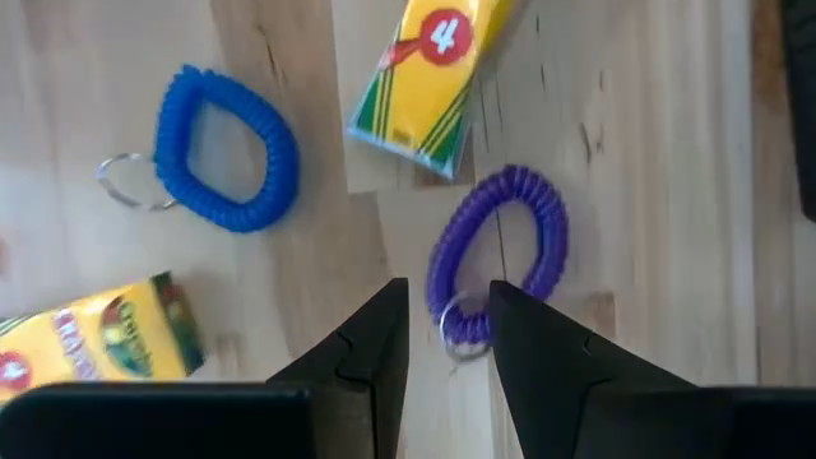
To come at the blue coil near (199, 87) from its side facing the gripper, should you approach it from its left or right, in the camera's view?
right

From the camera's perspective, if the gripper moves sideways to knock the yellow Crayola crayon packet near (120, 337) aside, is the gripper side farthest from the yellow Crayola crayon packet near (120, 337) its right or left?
right

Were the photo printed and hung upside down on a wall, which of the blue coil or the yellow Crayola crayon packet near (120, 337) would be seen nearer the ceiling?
the yellow Crayola crayon packet

